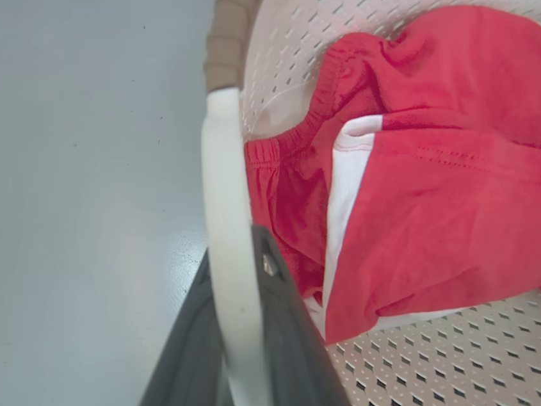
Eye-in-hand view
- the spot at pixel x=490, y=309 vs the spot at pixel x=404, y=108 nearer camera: spot at pixel x=404, y=108
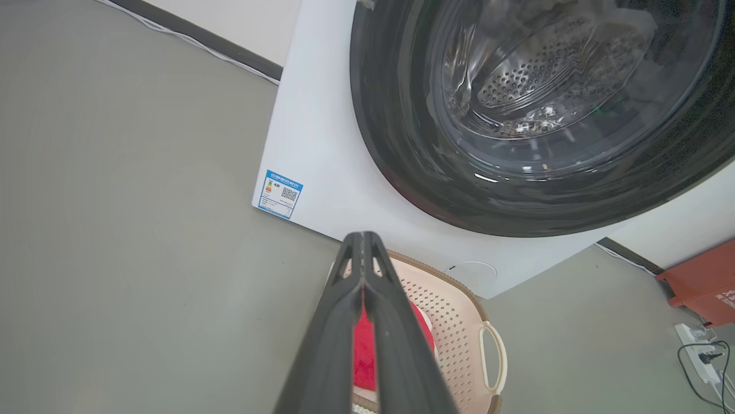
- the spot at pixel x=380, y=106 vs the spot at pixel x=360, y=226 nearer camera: spot at pixel x=380, y=106
